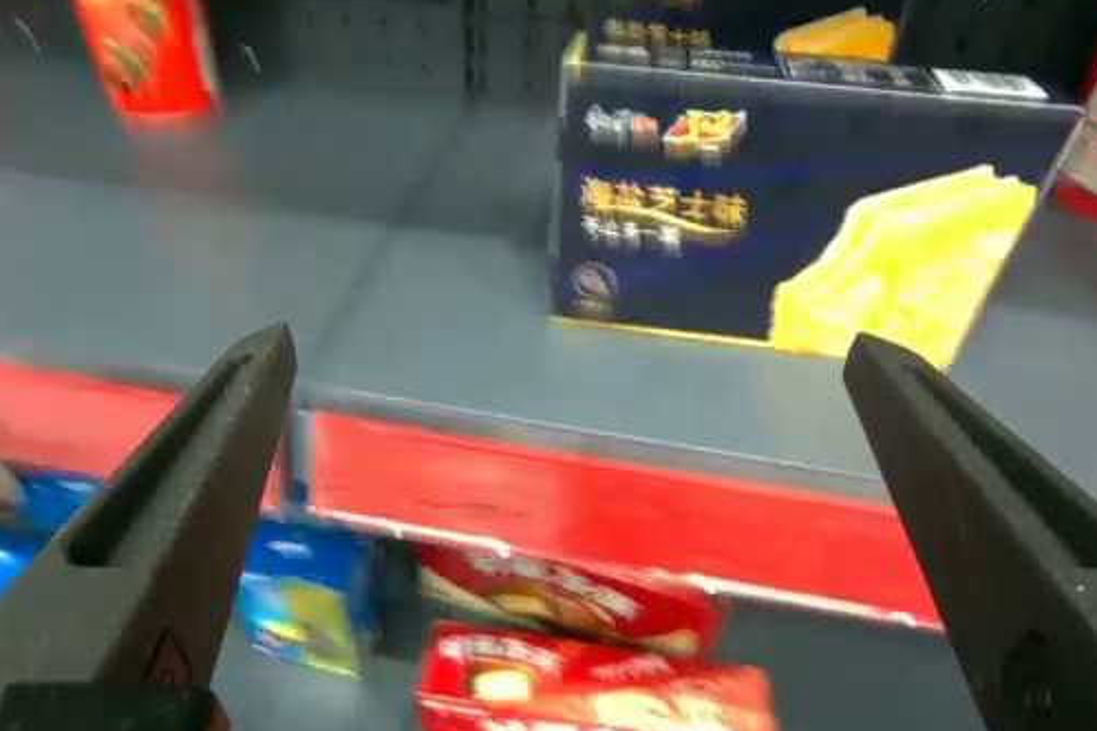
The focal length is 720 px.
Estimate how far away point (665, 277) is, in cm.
27.2
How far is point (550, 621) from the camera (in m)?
0.58
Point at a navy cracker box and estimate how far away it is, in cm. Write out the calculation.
Position in the image: (795, 199)
Endpoints: (559, 181), (1025, 225)
Size in pixels = √((1025 - 559)² + (225 - 181)²) = 468 px
Real size ≈ 15.7 cm
Depth = focal length × real size / size in pixels = 720 × 15.7 / 468 = 24.2 cm
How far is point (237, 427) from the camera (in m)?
0.10
